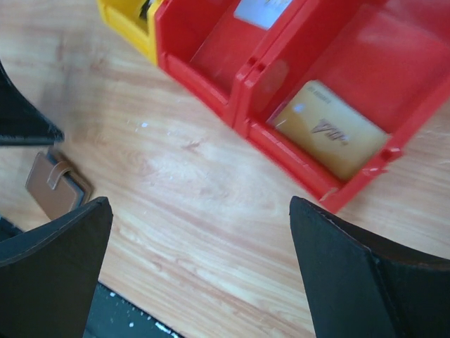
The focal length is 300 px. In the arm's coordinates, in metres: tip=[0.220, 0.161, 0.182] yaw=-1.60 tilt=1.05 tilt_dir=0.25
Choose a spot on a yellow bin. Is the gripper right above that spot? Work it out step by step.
Yellow bin: pixel (117, 15)
Where the gripper would land: (269, 202)
Offset right in the picture ≈ -0.164 m
Offset up in the picture ≈ 0.220 m
Picture right, in the arm's axes = (cos(yaw), sin(yaw)) = (cos(-1.60), sin(-1.60)) = (-0.029, -1.000)
Picture up, in the arm's axes = (-sin(yaw), cos(yaw)) = (1.000, -0.029)
Move = offset right * picture right + offset up * picture up = -0.164 * (-0.029, -1.000) + 0.220 * (1.000, -0.029) = (0.225, 0.158) m
Goal = tip + move = (0.220, 0.161) + (0.225, 0.158) = (0.445, 0.319) m
Length of the move = sqrt(0.225^2 + 0.158^2) = 0.275 m
Lined up (within 0.02 m)? 0.275 >= 0.02, so no
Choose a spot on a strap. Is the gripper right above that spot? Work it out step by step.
Strap: pixel (63, 167)
Where the gripper would land: (269, 202)
Offset right in the picture ≈ -0.277 m
Offset up in the picture ≈ 0.048 m
Picture right, in the arm's axes = (cos(yaw), sin(yaw)) = (cos(-1.60), sin(-1.60)) = (-0.029, -1.000)
Picture up, in the arm's axes = (-sin(yaw), cos(yaw)) = (1.000, -0.029)
Move = offset right * picture right + offset up * picture up = -0.277 * (-0.029, -1.000) + 0.048 * (1.000, -0.029) = (0.056, 0.276) m
Goal = tip + move = (0.220, 0.161) + (0.056, 0.276) = (0.276, 0.437) m
Length of the move = sqrt(0.056^2 + 0.276^2) = 0.282 m
Lined up (within 0.02 m)? 0.282 >= 0.02, so no
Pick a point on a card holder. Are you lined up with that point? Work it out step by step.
Card holder: pixel (59, 189)
Where the gripper would land: (269, 202)
Offset right in the picture ≈ -0.281 m
Offset up in the picture ≈ 0.017 m
Picture right, in the arm's axes = (cos(yaw), sin(yaw)) = (cos(-1.60), sin(-1.60)) = (-0.029, -1.000)
Picture up, in the arm's axes = (-sin(yaw), cos(yaw)) = (1.000, -0.029)
Move = offset right * picture right + offset up * picture up = -0.281 * (-0.029, -1.000) + 0.017 * (1.000, -0.029) = (0.025, 0.281) m
Goal = tip + move = (0.220, 0.161) + (0.025, 0.281) = (0.245, 0.442) m
Length of the move = sqrt(0.025^2 + 0.281^2) = 0.282 m
Lined up (within 0.02 m)? 0.282 >= 0.02, so no
